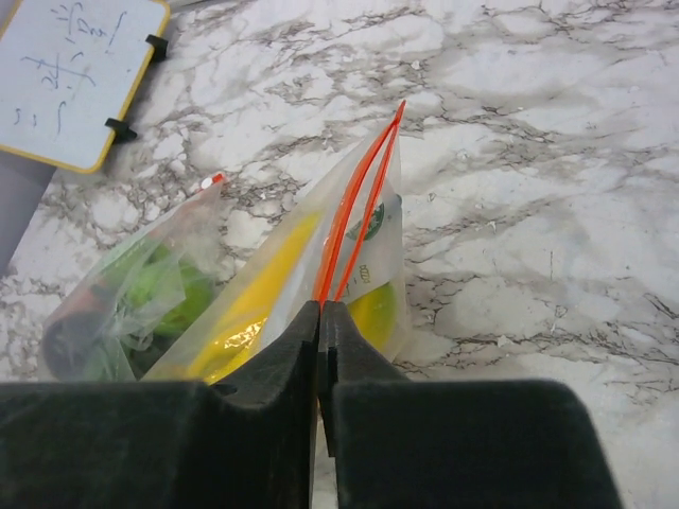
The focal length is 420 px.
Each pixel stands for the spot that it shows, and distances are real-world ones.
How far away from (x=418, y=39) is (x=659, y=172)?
25.8cm

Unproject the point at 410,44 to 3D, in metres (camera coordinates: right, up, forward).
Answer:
(0.071, 0.220, 0.430)

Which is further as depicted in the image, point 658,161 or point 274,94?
point 274,94

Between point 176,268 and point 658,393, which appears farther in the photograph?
point 176,268

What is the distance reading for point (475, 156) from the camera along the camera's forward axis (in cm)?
35.3

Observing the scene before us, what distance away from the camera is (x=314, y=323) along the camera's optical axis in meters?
0.12

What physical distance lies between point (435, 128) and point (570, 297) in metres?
0.19

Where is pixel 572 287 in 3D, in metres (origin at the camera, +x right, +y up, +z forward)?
(0.160, -0.022, 0.287)

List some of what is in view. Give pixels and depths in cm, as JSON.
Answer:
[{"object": "round lime-green fruit", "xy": [373, 310], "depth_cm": 22.6}]

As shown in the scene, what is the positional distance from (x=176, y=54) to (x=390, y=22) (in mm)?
359

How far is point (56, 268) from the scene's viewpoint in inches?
22.87

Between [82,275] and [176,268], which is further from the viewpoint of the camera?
[82,275]

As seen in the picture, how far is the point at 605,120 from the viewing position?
1.033ft

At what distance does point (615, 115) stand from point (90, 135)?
622mm

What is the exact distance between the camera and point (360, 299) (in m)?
0.22

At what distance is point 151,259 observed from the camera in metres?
0.35

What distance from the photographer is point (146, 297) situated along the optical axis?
0.32 meters

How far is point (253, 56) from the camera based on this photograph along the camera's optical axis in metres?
0.54
